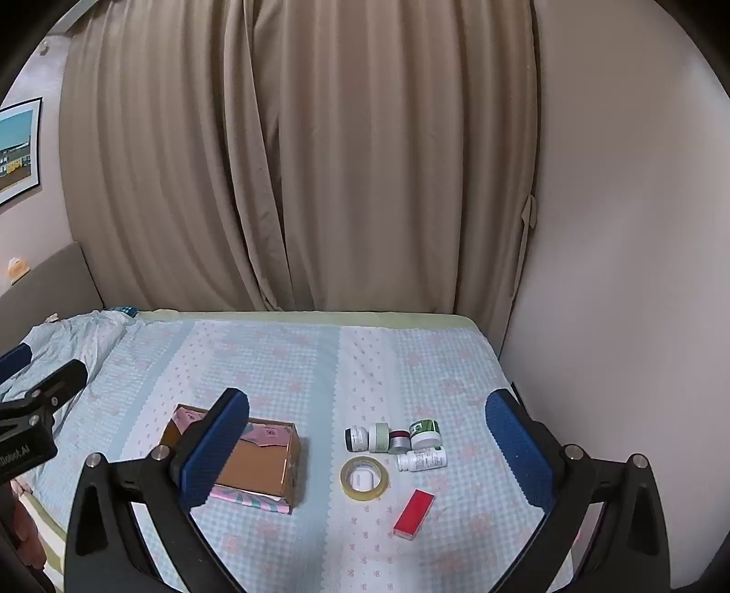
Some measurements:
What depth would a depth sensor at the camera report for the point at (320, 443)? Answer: 635 millimeters
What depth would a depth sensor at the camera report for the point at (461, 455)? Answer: 593 millimeters
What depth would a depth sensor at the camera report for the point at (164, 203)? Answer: 805 millimeters
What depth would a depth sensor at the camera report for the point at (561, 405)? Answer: 671 millimeters
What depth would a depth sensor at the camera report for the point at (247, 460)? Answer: 541 millimeters
